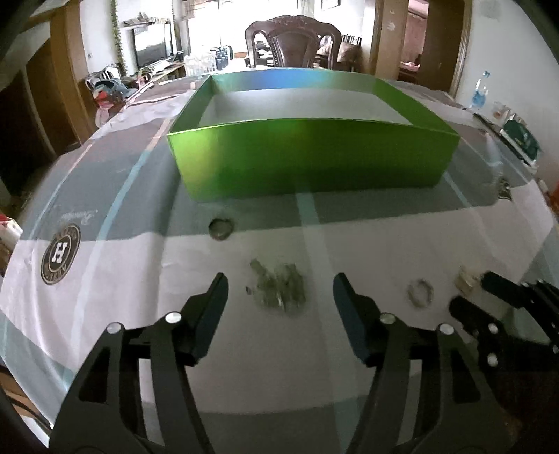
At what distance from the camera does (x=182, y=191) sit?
20.0 cm

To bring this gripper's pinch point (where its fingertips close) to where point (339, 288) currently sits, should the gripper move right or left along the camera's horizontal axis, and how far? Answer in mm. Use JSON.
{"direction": "right", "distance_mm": 30}

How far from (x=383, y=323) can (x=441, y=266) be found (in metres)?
0.123

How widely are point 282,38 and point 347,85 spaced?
0.764 metres

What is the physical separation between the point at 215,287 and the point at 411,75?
472.7cm

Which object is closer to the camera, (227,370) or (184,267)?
(227,370)

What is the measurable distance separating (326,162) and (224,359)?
16.2cm

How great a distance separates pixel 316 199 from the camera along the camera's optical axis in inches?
7.51

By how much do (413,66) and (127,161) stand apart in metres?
6.073

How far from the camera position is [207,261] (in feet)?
0.496

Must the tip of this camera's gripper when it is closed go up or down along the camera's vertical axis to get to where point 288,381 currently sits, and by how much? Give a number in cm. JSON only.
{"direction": "down", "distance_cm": 5.8}

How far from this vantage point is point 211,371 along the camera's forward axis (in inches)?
3.99

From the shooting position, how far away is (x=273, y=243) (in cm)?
16.2

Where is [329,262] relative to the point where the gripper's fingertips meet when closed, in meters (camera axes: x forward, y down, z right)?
(0.021, -0.005, 0.036)

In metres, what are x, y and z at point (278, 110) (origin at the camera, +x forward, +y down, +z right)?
(0.289, -0.164, -0.001)

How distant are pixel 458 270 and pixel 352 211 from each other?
118 millimetres

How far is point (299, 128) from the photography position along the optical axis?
142 mm

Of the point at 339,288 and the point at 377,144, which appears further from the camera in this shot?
the point at 377,144

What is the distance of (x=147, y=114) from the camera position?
36.0 cm

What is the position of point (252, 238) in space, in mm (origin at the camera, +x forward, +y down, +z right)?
(165, 13, -21)

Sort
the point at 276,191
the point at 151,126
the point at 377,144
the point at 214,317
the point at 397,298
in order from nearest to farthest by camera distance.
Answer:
1. the point at 214,317
2. the point at 397,298
3. the point at 377,144
4. the point at 276,191
5. the point at 151,126

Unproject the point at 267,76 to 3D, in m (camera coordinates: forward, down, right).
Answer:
(0.272, -0.220, -0.019)

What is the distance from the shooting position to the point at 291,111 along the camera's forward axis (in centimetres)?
28.7

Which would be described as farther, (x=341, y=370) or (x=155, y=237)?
(x=155, y=237)

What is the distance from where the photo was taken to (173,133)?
132 millimetres

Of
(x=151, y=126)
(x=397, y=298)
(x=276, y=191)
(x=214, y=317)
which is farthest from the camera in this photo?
(x=151, y=126)

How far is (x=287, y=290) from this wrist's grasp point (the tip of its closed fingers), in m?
0.014
